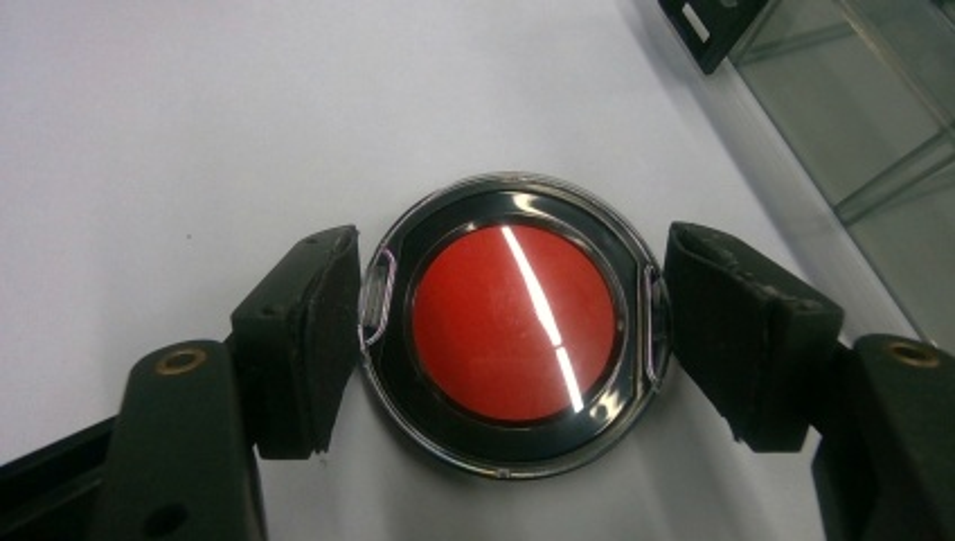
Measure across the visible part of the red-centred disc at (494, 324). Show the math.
Real size ~ 3.9 cm
Edge pixels: (413, 324), (613, 324)
Size in the image = 613 - 413 = 200 px
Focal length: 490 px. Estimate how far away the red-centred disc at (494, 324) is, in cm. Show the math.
Depth = focal length * real size / size in the image = 490 * 3.9 / 200 = 9.6 cm
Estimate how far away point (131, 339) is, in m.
0.102
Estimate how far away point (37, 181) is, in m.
0.116
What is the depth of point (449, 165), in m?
0.117
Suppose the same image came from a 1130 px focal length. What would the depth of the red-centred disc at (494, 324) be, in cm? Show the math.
Depth = focal length * real size / size in the image = 1130 * 3.9 / 200 = 22.0 cm
